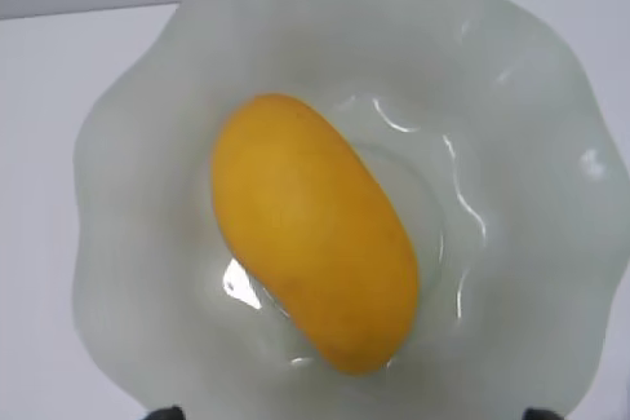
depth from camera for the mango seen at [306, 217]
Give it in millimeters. 236 mm
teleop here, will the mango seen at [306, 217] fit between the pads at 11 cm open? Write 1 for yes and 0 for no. 1
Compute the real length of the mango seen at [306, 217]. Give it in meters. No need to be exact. 0.11 m
